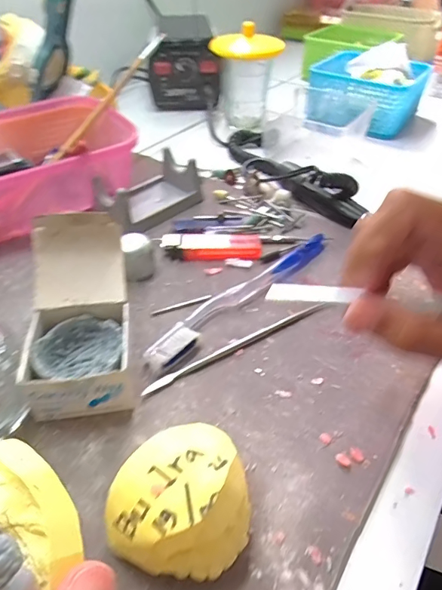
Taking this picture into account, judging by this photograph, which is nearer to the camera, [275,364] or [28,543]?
[28,543]

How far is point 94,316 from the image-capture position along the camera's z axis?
10.26 inches

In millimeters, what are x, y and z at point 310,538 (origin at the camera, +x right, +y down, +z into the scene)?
(41, 112, 197)

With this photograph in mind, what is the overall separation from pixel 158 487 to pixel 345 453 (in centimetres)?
10.3

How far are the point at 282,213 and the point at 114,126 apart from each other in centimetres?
18.3

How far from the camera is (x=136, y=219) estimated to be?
0.379 meters

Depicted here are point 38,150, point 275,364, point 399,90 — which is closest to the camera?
point 275,364

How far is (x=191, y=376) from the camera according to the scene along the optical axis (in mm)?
260

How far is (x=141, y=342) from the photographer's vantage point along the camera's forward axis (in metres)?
0.282

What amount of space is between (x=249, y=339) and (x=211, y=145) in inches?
13.04

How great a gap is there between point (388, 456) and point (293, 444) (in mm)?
50

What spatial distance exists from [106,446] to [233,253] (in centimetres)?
17.7

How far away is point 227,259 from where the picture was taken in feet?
1.126

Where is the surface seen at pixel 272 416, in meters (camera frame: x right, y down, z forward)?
(0.029, 0.069, 0.243)

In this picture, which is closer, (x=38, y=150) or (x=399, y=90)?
(x=38, y=150)

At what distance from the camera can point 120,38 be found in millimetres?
680

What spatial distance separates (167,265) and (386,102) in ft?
1.188

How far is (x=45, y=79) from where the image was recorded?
432 millimetres

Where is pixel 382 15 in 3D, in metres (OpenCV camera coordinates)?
(0.279, -0.483, 0.737)

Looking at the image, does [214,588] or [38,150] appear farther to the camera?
[38,150]

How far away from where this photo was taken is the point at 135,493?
18.2cm

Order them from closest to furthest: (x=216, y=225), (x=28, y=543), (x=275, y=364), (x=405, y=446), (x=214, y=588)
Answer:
(x=28, y=543)
(x=214, y=588)
(x=405, y=446)
(x=275, y=364)
(x=216, y=225)

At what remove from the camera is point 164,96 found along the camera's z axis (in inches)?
23.41
